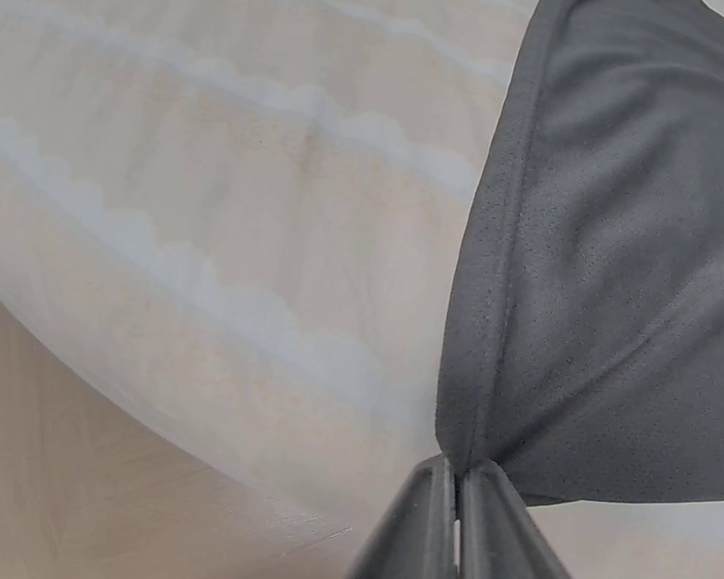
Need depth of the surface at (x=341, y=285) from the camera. Roughly 117 mm
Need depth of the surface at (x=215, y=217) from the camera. Roughly 126 mm
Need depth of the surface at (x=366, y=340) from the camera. Roughly 111 mm
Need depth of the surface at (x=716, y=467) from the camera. Roughly 88 mm
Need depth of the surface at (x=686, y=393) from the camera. Roughly 95 mm
